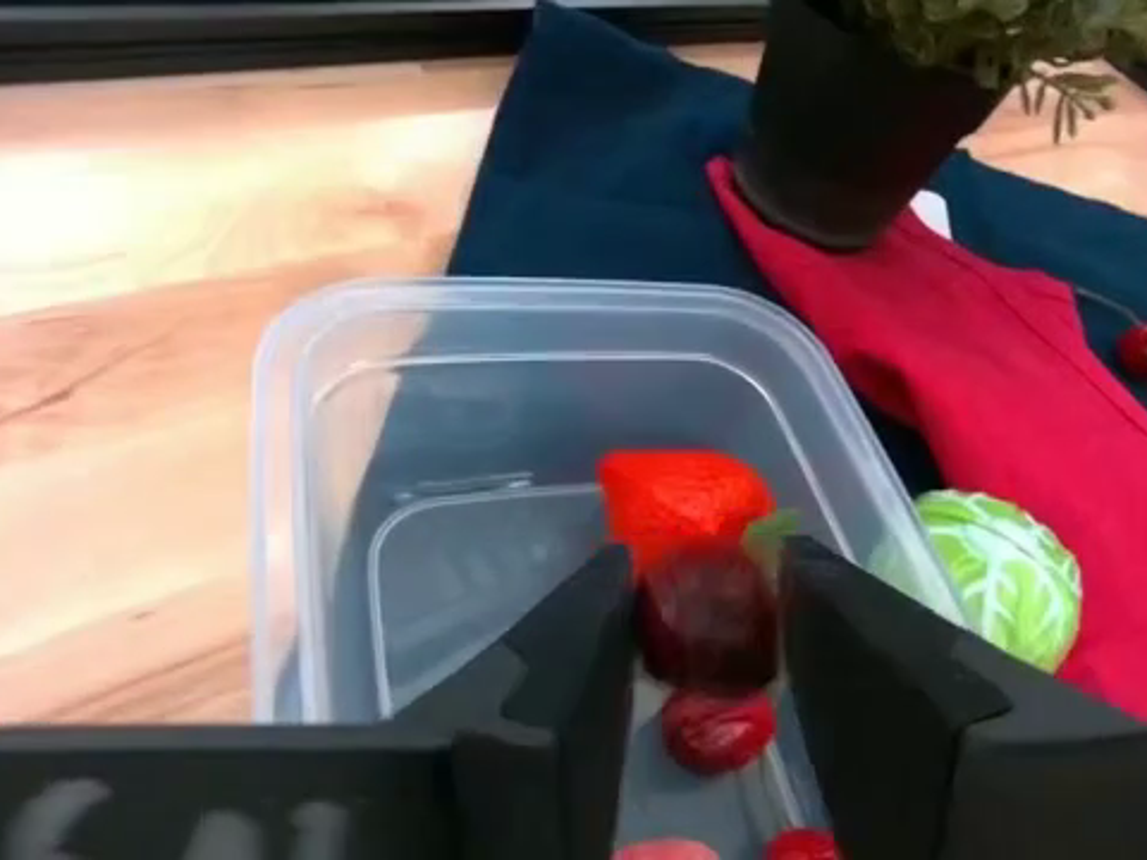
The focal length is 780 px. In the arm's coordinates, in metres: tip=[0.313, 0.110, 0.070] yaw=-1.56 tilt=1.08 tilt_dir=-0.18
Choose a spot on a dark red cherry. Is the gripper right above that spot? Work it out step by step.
Dark red cherry: pixel (710, 615)
Spot straight below the gripper: (703, 572)
Error right in the picture ~ -0.001 m
Error up in the picture ~ -0.009 m
Picture right, in the arm's axes = (cos(yaw), sin(yaw)) = (cos(-1.56), sin(-1.56)) = (0.011, -1.000)
Picture up, in the arm's axes = (-sin(yaw), cos(yaw)) = (1.000, 0.011)
Move = error right * picture right + error up * picture up = -0.001 * (0.011, -1.000) + (-0.009) * (1.000, 0.011) = (-0.009, 0.001) m
Target = tip + move = (0.313, 0.110) + (-0.009, 0.001) = (0.304, 0.111) m
Length of the move = sqrt((-0.009)**2 + 0.001**2) = 0.009 m
Lined up (within 0.02 m)? 0.009 < 0.02, so yes
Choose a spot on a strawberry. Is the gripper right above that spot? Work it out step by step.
Strawberry: pixel (679, 498)
Spot straight below the gripper: (703, 572)
Error right in the picture ~ 0.010 m, ignoring height (the point only appears left of the landing spot because of the viewpoint)
Error up in the picture ~ 0.036 m
Picture right, in the arm's axes = (cos(yaw), sin(yaw)) = (cos(-1.56), sin(-1.56)) = (0.011, -1.000)
Picture up, in the arm's axes = (-sin(yaw), cos(yaw)) = (1.000, 0.011)
Move = error right * picture right + error up * picture up = 0.010 * (0.011, -1.000) + 0.036 * (1.000, 0.011) = (0.036, -0.010) m
Target = tip + move = (0.313, 0.110) + (0.036, -0.010) = (0.349, 0.100) m
Length of the move = sqrt(0.036**2 + (-0.010)**2) = 0.037 m
Lined up (within 0.02 m)? 0.037 >= 0.02, so no
